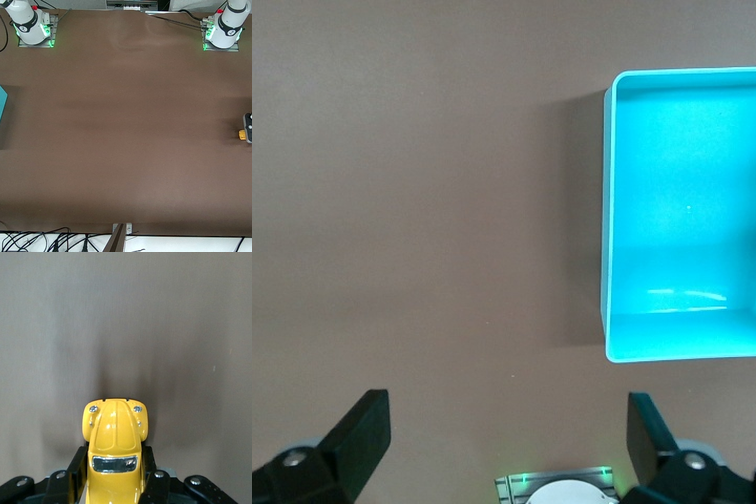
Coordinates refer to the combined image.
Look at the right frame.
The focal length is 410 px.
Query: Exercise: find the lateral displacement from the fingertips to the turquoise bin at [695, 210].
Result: To line the gripper up with the turquoise bin at [695, 210], it needs to move 8.6 inches right.
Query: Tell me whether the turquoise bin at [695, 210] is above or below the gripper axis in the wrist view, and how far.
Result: To line the gripper up with the turquoise bin at [695, 210] in its own frame, it must move 2.9 inches up.
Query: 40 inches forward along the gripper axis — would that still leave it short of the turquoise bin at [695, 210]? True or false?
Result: False
